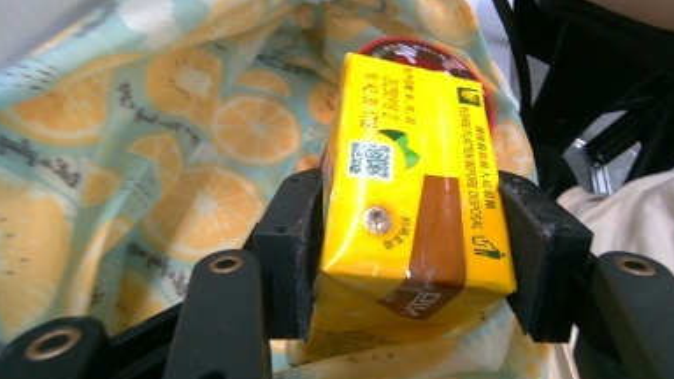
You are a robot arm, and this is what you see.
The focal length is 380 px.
Now find how far the patterned cloth at (162, 113) is from the yellow drink carton at (415, 271). Reply in plain English.
approx 137 mm
Estimate the camera's range to the yellow drink carton. Reply in plain English.
Somewhere near 78 mm.
How far should the jaws open to grab the yellow drink carton? Reply in plain English.
It's about 42 mm across.
Quick question, how long is the yellow drink carton? Reply in plain English.
Roughly 78 mm.
